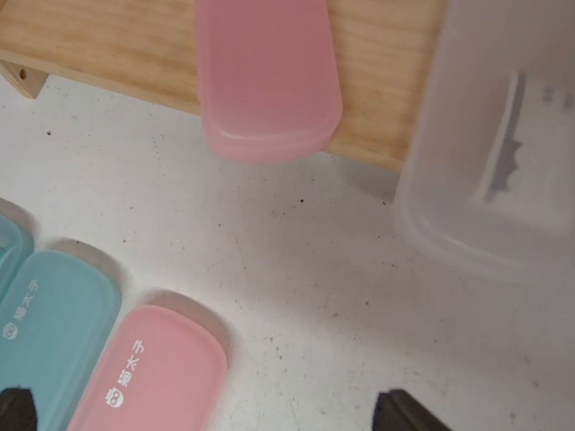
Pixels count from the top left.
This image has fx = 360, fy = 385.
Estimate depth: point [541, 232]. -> Roughly 0.18 m.
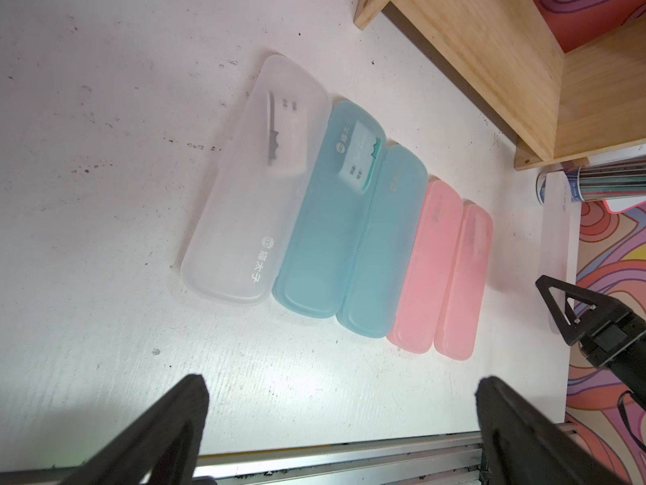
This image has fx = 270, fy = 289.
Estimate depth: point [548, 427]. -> Roughly 0.06 m.
